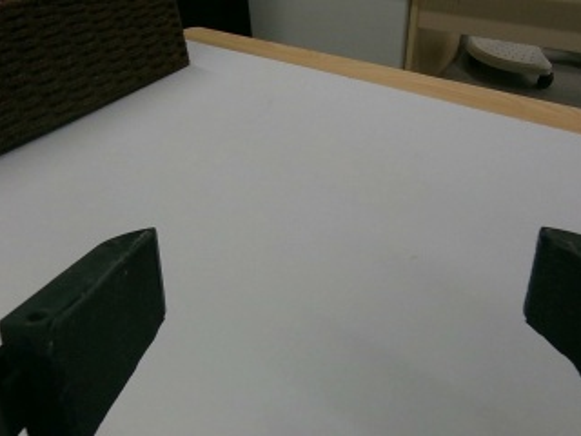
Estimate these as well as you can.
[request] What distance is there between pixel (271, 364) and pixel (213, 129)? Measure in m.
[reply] 0.265 m
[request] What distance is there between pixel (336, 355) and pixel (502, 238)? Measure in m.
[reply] 0.144 m
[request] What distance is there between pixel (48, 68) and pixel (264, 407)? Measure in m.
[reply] 0.395 m
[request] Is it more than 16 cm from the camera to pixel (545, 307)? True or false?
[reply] False
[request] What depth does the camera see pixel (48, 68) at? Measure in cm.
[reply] 40.5 cm
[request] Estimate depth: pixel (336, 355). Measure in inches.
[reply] 8.5 in
